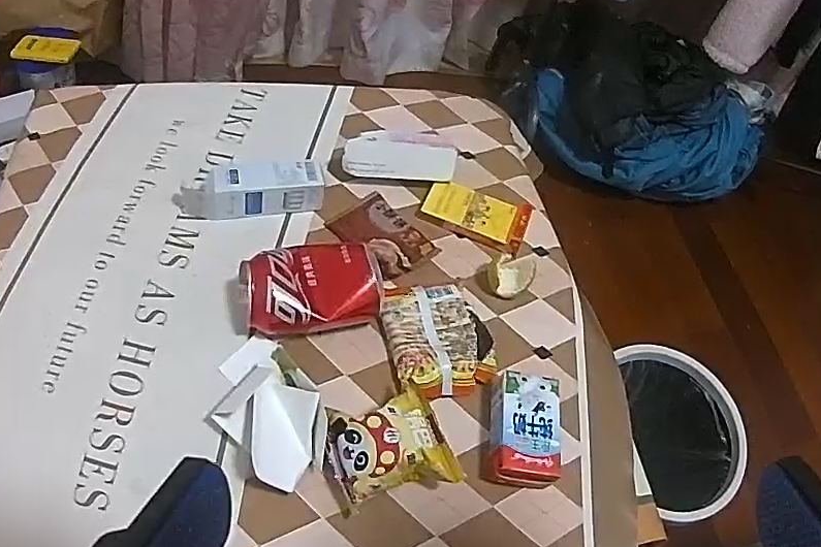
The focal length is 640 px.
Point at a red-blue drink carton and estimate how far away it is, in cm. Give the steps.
Position in the image: (527, 427)
Edges: (491, 427), (561, 429)
Apparent span = sqrt((561 - 491)^2 + (429 - 427)^2) = 70 px
Physical span: about 5.5 cm
Depth = focal length * physical span / apparent span = 640 * 5.5 / 70 = 50.3 cm
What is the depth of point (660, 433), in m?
0.888
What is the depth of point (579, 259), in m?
1.273
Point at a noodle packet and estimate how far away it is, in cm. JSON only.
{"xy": [435, 340], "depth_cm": 51.3}
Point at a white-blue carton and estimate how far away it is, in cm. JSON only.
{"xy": [254, 190], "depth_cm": 52.4}
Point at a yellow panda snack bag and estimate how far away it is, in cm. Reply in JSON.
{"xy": [388, 448], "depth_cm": 41.2}
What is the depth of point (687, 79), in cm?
126.4
